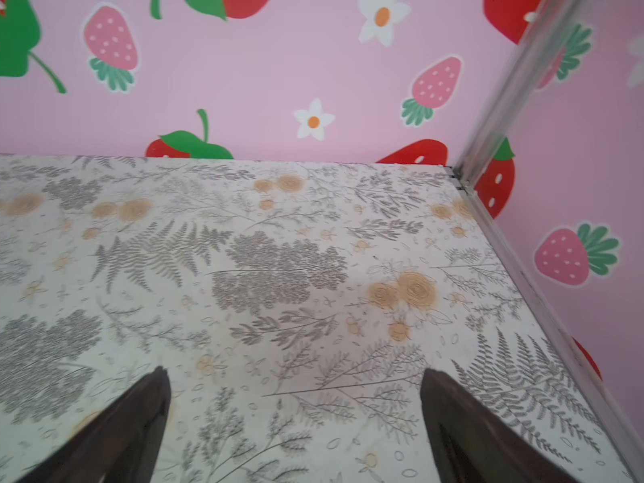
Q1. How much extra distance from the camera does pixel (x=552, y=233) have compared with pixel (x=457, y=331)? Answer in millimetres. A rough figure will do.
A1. 78 mm

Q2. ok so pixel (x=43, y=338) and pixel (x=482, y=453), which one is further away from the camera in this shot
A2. pixel (x=43, y=338)

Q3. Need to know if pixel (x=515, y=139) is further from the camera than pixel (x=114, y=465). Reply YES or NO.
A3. YES

